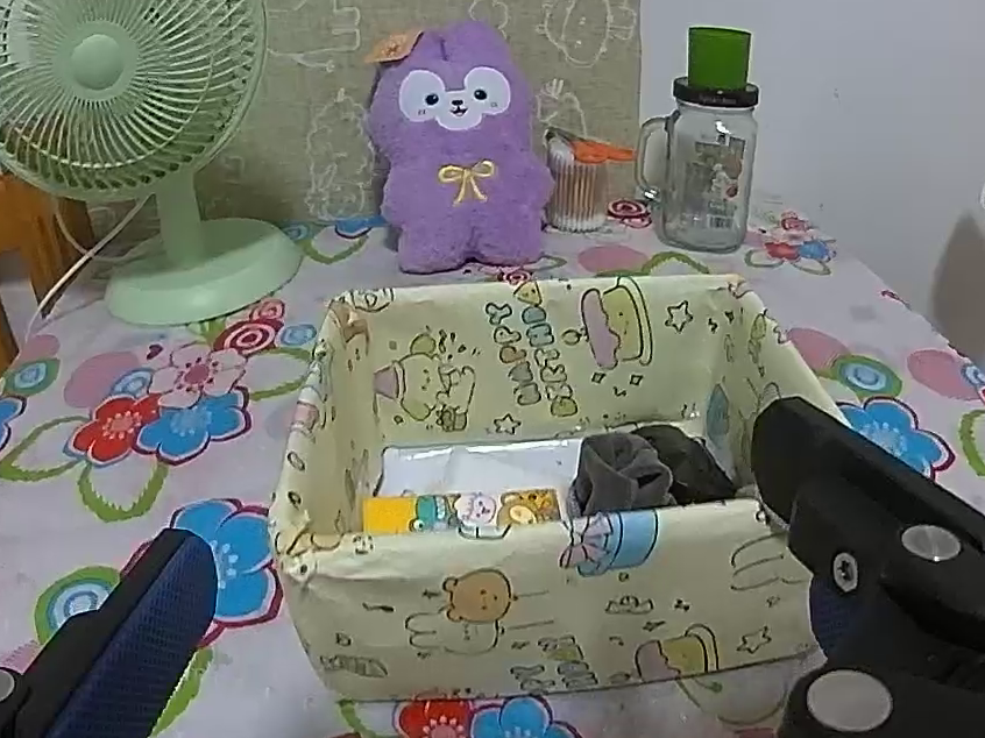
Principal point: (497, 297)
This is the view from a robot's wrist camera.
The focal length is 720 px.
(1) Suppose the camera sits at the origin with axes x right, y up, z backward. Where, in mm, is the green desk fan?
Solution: [-242, 183, -358]
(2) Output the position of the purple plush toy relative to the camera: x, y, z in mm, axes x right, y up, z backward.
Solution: [-44, 172, -549]
